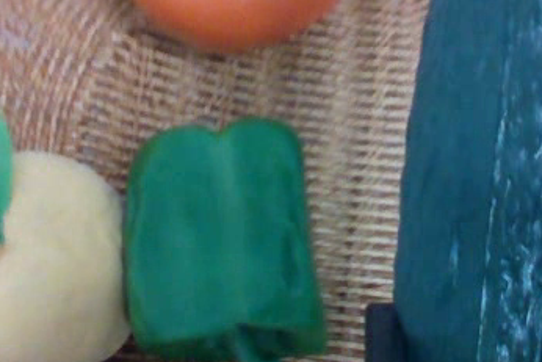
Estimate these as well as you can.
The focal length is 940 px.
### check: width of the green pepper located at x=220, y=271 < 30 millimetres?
No

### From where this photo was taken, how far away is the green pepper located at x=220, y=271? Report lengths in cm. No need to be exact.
30 centimetres

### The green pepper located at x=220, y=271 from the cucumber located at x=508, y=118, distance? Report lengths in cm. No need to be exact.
16 centimetres

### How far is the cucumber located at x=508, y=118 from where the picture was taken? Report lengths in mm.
152 millimetres

